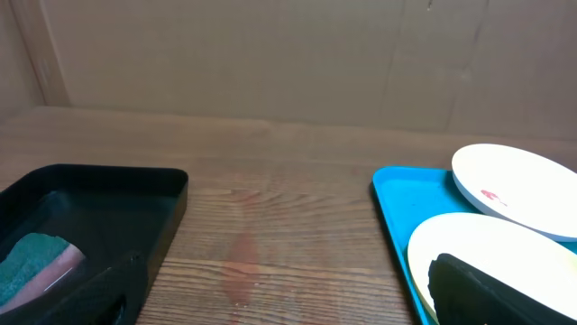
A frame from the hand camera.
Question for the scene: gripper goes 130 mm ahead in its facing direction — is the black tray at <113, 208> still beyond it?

Yes

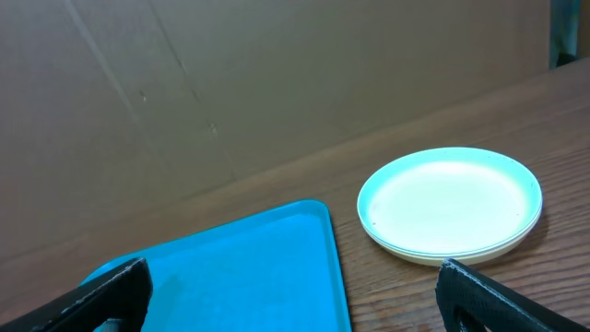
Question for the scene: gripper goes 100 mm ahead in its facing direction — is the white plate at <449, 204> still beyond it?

Yes

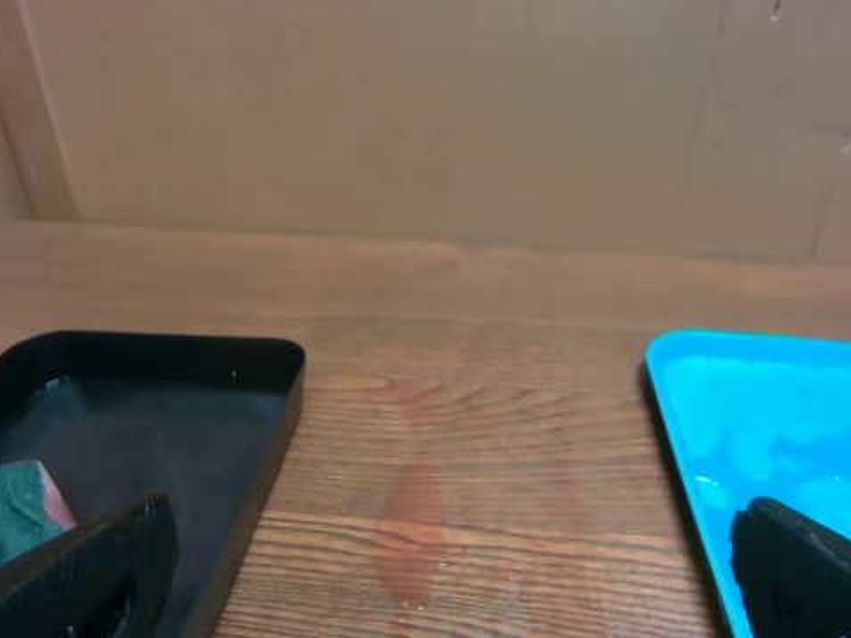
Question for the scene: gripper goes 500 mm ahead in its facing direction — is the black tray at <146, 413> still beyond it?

No

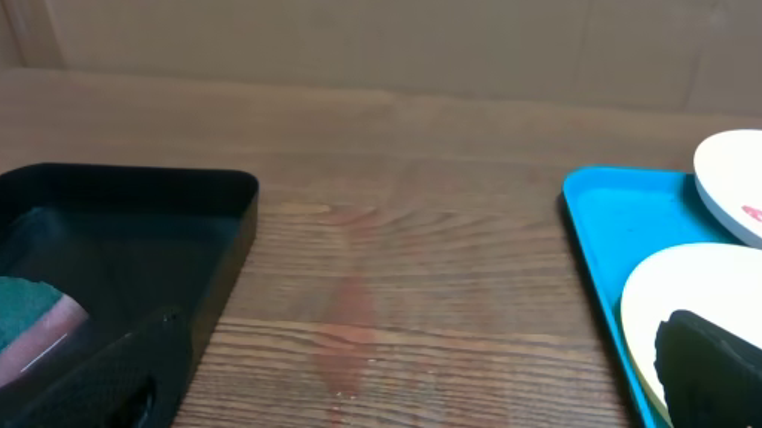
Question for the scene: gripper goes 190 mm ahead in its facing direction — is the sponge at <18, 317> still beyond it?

No

